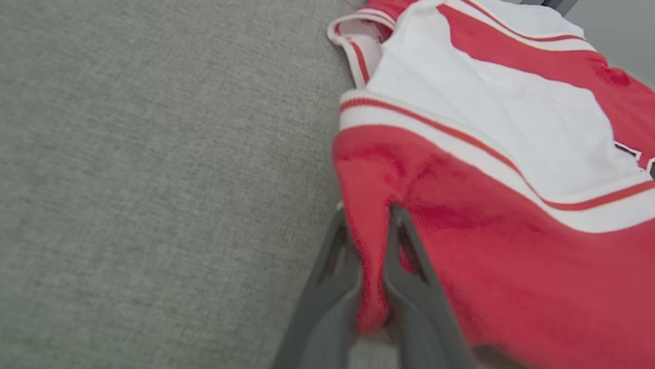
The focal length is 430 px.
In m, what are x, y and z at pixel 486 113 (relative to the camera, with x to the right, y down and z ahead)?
(0.069, -0.031, 0.178)

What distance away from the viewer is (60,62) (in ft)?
0.494

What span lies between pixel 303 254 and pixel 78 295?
5.8 centimetres

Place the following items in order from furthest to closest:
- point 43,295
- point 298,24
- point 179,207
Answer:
point 298,24 > point 179,207 > point 43,295

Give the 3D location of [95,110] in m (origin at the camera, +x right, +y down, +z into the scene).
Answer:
(-0.072, -0.023, 0.143)

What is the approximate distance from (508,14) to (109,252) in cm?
26.8

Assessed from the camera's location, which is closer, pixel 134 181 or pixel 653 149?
pixel 134 181

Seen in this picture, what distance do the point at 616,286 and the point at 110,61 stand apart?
200 mm

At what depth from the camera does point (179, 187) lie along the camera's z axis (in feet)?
0.443

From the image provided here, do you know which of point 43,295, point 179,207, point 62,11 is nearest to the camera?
point 43,295

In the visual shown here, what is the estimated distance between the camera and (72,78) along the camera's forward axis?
148mm

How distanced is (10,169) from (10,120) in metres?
0.018

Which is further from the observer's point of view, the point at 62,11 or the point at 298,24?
the point at 298,24

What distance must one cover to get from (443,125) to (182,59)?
0.100m

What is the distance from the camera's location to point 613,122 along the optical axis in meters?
0.230

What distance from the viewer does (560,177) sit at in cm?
17.4

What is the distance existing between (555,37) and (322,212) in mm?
227

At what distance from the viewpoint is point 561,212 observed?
158 mm

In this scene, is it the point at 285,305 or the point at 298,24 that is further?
the point at 298,24

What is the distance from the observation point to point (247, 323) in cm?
11.7

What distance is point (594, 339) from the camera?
0.131 m

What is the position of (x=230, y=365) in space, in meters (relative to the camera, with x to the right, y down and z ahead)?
(-0.024, 0.046, 0.111)

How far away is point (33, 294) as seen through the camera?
10.9 cm
